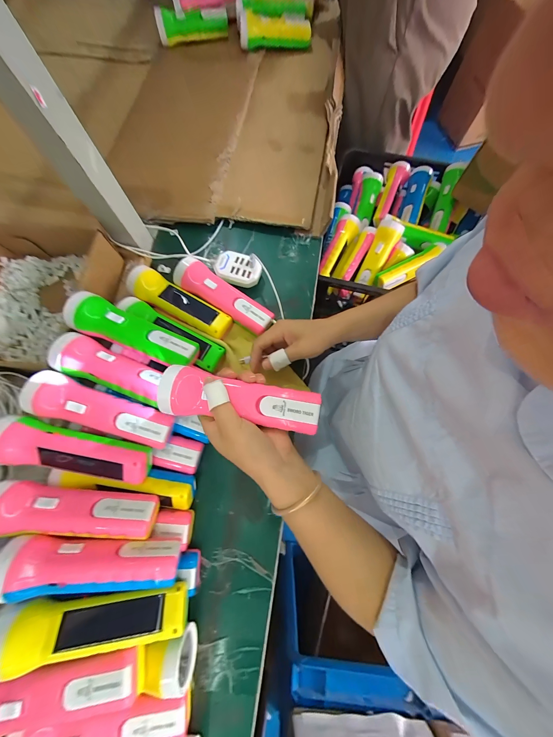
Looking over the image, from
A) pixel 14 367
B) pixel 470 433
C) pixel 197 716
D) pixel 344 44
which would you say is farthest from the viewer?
pixel 344 44

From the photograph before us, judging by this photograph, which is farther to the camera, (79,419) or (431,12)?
(431,12)

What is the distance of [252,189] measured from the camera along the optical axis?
0.493 m

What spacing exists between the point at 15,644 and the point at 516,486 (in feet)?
1.360

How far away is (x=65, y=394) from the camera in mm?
290

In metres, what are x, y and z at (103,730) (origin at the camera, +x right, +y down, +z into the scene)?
(-0.169, 0.354, 0.248)

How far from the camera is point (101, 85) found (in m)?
0.719

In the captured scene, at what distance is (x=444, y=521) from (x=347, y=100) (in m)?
0.794

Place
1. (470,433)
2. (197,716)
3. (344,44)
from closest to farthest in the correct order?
(470,433) < (197,716) < (344,44)

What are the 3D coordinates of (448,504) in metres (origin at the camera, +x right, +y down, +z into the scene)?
(0.113, 0.089, 0.167)

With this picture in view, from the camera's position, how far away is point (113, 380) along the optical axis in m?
0.305

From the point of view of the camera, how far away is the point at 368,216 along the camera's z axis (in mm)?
623

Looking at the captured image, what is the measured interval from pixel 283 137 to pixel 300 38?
0.314 metres

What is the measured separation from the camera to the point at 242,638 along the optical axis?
0.301 m

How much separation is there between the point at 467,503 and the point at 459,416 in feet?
0.177

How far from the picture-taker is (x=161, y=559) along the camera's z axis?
0.264m

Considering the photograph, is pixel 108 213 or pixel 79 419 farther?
pixel 108 213

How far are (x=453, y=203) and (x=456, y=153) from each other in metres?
1.319

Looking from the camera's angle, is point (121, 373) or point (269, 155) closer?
point (121, 373)

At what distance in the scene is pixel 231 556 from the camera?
323mm

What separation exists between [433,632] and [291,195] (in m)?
0.641

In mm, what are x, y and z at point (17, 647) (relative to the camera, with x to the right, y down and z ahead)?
(-230, 248, 226)

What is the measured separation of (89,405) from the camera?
292mm
